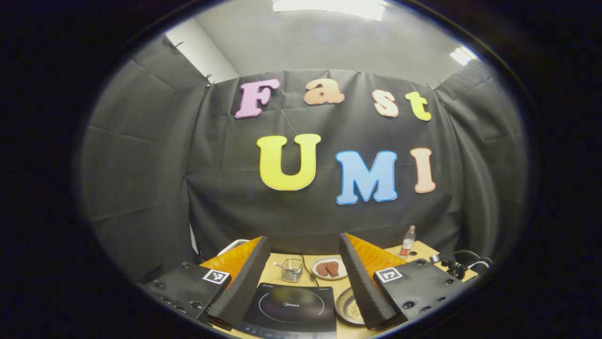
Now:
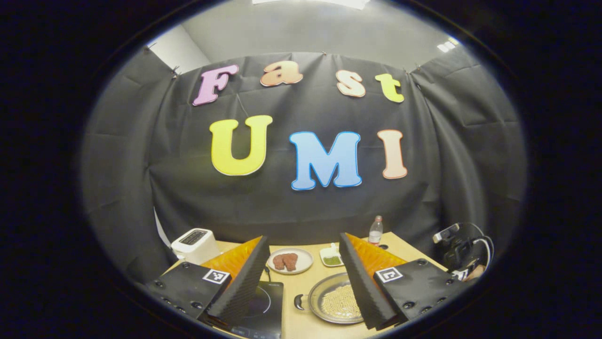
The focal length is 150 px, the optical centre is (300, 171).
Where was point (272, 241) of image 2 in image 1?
[315, 250]
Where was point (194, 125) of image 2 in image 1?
[238, 137]
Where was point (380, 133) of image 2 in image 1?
[412, 151]
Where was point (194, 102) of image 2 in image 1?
[237, 115]
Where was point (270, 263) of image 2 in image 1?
[314, 270]
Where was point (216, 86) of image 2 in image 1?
[259, 100]
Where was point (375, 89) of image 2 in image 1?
[406, 108]
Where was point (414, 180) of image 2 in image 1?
[440, 193]
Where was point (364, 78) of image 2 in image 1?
[396, 97]
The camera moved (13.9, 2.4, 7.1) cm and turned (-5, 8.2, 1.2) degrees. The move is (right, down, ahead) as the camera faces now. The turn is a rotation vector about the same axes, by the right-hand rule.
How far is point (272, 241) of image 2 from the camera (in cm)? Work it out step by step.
Match in image 1: (315, 250)
Lens distortion: too large to triangulate
Depth by eye ~ 79.2 cm
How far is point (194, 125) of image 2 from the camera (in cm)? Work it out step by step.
Match in image 1: (238, 137)
Lens distortion: too large to triangulate
Depth by eye ~ 71.8 cm
